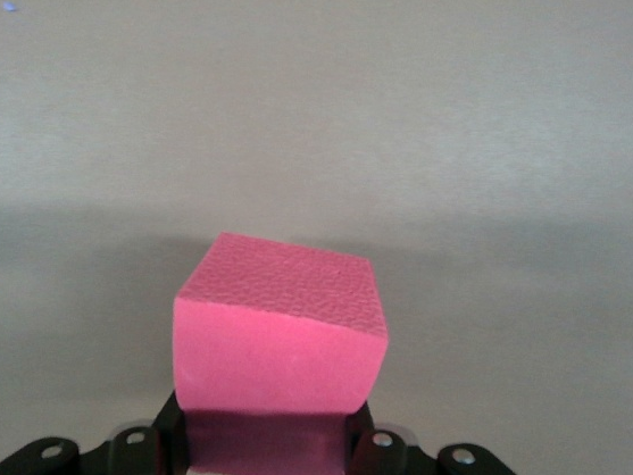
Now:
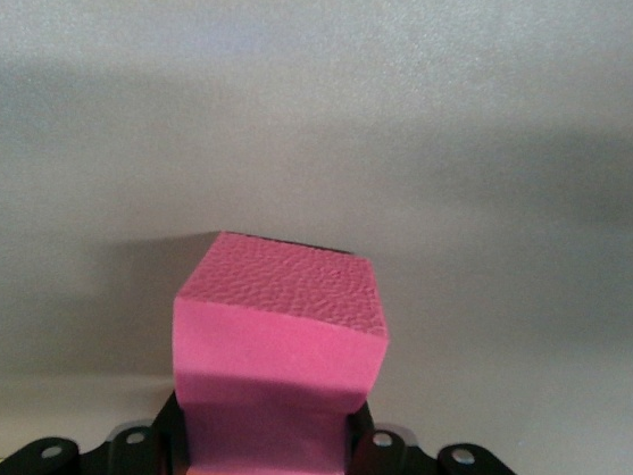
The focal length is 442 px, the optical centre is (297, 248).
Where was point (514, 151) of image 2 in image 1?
[549, 308]
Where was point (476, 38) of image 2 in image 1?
[513, 244]
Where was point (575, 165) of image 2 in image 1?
[593, 313]
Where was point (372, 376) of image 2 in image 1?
moved
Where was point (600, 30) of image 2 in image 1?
[590, 231]
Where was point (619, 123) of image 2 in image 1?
[617, 284]
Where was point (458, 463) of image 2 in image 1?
on the gripper
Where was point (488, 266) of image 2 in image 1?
[544, 387]
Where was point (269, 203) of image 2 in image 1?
[390, 357]
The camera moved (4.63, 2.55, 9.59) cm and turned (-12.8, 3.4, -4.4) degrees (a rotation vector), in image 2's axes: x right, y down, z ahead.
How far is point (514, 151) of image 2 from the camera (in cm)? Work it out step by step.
In image 1: (549, 308)
Lens distortion: small
Without the rotation = (549, 308) rotated by (12.8, -3.4, 4.4) degrees = (512, 226)
Parallax in y = 226 − 151 = 75 px
Pixels from centre = 226 − 248 = -22 px
Depth = (focal length × move down − pixels from centre × move ahead) ÷ parallax = (442 × 2.55 − (-22) × 9.59) ÷ 75 = (1127.1 − (-210.98)) ÷ 75 = 1338.08 ÷ 75 = 17.8 cm
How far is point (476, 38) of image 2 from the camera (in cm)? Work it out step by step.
In image 1: (513, 244)
Lens distortion: small
Without the rotation = (513, 244) rotated by (12.8, -3.4, 4.4) degrees = (489, 161)
Parallax in y = 161 − 38 = 123 px
Pixels from centre = 161 − 248 = -87 px
Depth = (focal length × move down − pixels from centre × move ahead) ÷ parallax = (442 × 2.55 − (-87) × 9.59) ÷ 123 = (1127.1 − (-834.33)) ÷ 123 = 1961.43 ÷ 123 = 15.9 cm
